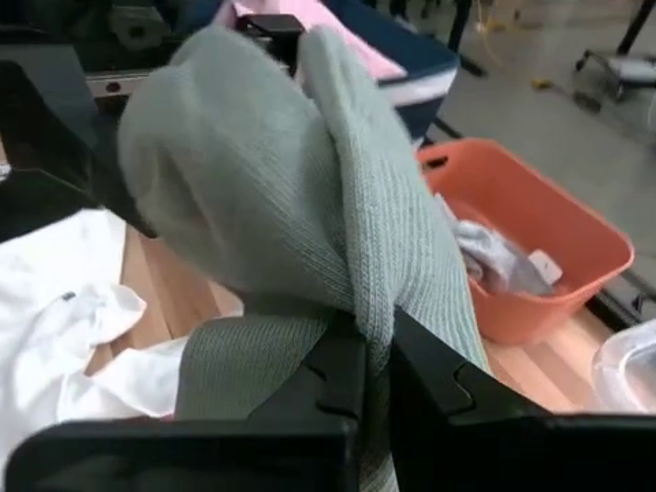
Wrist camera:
Prompt: Has the sage green cloth at (368,246) got more than 0.04m of space between it and the camera? (yes/no)
Response: yes

Prompt: pixel (323,390) vs pixel (588,305), which is further away
Response: pixel (588,305)

Prompt: Check if pixel (570,64) is closer to camera than pixel (392,295). (yes/no)
Response: no

Prompt: What's the camera's distance to pixel (237,342) in metres?
Response: 0.11

Prompt: How far away from the viewer does pixel (137,49) sit in metres?
Response: 0.20

Prompt: How far does the camera sit from pixel (619,340) in metres?
Response: 0.21

Prompt: What is the Euclidean distance between pixel (588,305) and the sage green cloth at (368,246) in metres?
Response: 0.42

Prompt: How far would I have to move to get from pixel (323,390) to pixel (619,340) in a straight line in metres?
Response: 0.20

